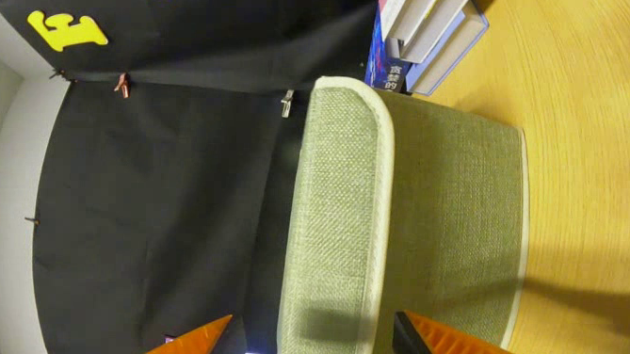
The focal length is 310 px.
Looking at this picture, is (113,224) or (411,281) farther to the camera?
(113,224)

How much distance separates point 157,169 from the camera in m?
1.03

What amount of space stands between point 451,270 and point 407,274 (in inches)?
1.37

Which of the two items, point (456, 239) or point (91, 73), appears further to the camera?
point (91, 73)

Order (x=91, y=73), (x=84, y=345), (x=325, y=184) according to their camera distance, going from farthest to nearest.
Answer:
(x=91, y=73) → (x=84, y=345) → (x=325, y=184)

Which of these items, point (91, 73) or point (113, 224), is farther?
point (91, 73)

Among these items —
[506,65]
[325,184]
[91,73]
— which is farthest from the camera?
[91,73]

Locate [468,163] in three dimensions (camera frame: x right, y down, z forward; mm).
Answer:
(109, -12, 202)

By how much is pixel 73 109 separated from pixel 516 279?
1693 millimetres

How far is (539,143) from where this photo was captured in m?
0.20

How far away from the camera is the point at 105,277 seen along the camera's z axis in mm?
891

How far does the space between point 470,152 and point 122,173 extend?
118.3cm

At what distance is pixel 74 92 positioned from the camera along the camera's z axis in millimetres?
1159

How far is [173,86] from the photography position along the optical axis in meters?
1.14

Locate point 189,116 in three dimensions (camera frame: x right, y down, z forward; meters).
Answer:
(-0.478, -0.271, 1.098)

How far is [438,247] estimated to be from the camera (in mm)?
190

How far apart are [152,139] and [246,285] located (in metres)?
0.71

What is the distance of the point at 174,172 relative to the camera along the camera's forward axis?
1030 mm

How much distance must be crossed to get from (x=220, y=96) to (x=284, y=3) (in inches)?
20.93

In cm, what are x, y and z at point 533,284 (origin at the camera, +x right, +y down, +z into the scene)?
(16.7, 9.2, 17.9)

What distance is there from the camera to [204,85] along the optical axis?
1118 mm

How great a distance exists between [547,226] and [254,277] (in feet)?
2.96

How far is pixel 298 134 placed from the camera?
1.07 m
